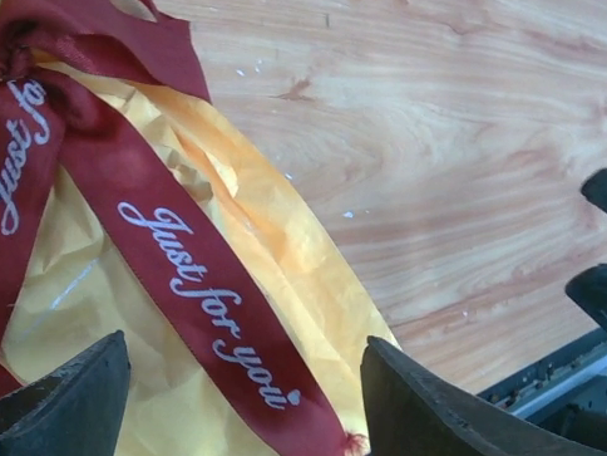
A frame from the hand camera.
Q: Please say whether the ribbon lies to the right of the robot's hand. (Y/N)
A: N
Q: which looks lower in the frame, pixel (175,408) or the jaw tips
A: Pixel (175,408) is lower in the frame.
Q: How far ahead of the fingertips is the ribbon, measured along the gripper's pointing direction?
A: 3.4 centimeters more.
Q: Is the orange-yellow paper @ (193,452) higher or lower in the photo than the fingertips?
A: In the photo, the orange-yellow paper @ (193,452) appears lower than the fingertips.
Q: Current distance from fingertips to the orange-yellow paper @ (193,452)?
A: 4.0 centimeters in a straight line.
